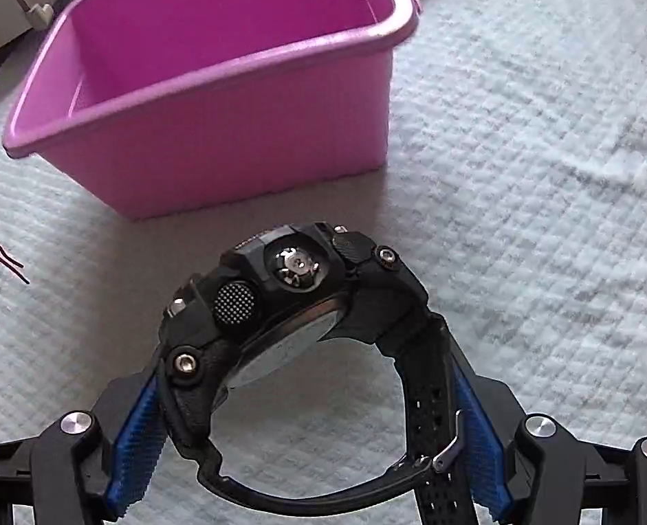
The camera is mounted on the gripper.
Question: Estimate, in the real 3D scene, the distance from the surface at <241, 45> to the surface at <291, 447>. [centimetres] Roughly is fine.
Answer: They're about 46 cm apart.

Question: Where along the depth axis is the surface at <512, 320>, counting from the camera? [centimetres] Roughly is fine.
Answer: That's 34 cm.

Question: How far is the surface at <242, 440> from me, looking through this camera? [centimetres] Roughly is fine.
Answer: About 33 cm from the camera.

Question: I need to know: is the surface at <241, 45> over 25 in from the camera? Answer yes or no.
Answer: no

